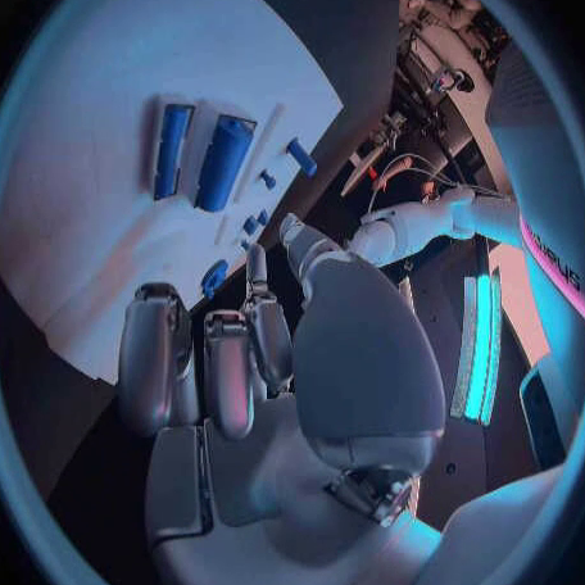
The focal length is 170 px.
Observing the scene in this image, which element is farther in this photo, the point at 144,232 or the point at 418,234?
the point at 418,234

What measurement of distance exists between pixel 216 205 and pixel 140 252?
0.078 m

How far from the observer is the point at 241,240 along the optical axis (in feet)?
1.062

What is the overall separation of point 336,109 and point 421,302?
115.42 inches

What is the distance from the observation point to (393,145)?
1025 mm

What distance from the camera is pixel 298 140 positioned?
210 mm

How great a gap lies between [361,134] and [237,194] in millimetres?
483

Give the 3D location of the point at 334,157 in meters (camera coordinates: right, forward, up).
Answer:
(0.119, 0.426, 0.309)

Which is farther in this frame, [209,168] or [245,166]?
[245,166]

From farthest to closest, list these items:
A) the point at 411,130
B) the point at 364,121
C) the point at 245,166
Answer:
the point at 411,130, the point at 364,121, the point at 245,166

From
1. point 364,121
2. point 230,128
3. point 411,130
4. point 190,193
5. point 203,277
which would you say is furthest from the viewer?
point 411,130

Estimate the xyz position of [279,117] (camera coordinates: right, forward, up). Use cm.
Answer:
(-1.4, 14.5, 14.8)

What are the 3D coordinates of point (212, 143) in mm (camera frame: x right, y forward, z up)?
(-54, 92, 81)

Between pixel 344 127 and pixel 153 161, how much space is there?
0.378 metres

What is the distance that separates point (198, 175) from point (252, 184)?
0.342ft

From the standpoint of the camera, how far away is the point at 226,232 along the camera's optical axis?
24.8 cm

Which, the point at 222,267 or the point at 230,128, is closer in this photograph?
the point at 230,128

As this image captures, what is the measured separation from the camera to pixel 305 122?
18.9cm

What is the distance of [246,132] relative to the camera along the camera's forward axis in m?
0.101

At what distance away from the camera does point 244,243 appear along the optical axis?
307 mm

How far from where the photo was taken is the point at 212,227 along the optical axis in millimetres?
203

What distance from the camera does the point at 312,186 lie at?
496 millimetres

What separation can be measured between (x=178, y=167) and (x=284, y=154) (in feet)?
0.517
